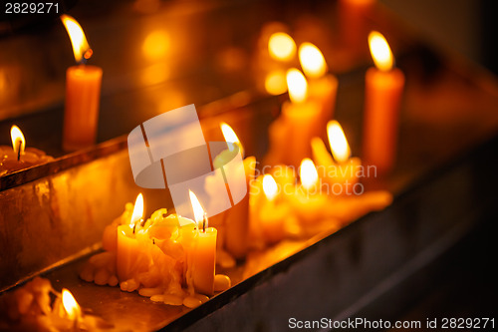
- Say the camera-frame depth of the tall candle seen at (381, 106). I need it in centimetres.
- around 52.6 cm
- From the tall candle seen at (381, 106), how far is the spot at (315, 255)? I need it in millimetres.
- around 137 mm
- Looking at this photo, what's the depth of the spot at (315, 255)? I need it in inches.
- around 16.3 in
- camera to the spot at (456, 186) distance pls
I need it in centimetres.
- around 51.2 cm
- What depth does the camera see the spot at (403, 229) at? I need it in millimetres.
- around 473 mm
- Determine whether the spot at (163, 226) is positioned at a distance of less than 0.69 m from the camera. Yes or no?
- yes
